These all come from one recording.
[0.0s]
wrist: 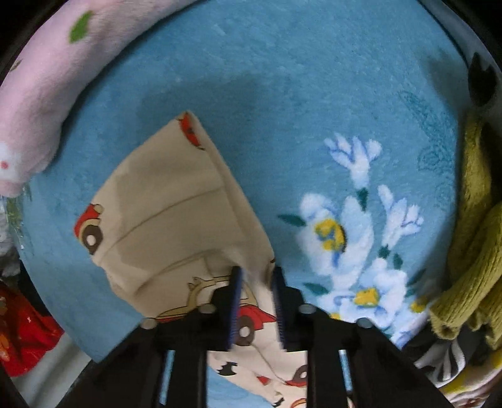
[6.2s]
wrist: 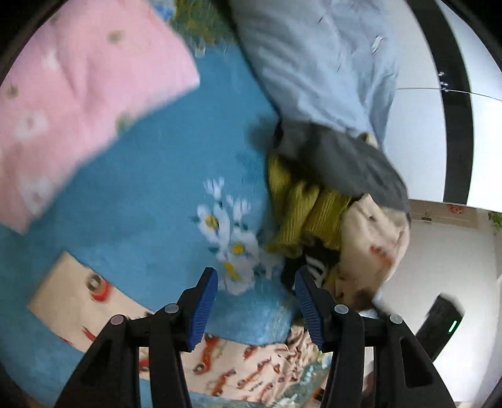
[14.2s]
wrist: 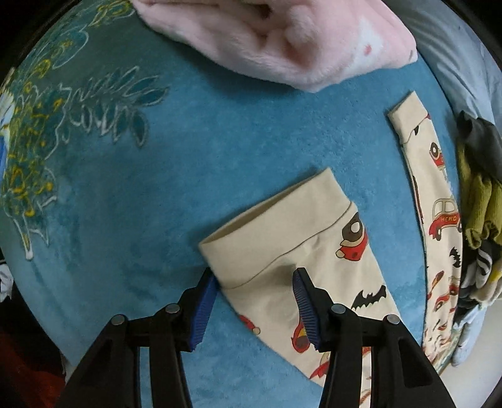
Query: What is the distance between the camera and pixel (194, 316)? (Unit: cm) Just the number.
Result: 6.9
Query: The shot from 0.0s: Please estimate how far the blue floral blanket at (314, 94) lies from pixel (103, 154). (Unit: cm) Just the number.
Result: 13.3
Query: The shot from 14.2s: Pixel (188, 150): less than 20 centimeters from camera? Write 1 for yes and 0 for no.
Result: 1
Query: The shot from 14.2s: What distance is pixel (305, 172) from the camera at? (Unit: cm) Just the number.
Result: 13.0
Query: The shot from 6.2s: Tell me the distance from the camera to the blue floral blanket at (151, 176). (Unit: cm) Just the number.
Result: 21.5
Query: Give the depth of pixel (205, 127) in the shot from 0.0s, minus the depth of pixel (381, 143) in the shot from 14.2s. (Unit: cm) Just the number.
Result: -4.6
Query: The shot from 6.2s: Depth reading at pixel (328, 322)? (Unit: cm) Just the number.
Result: 7.1
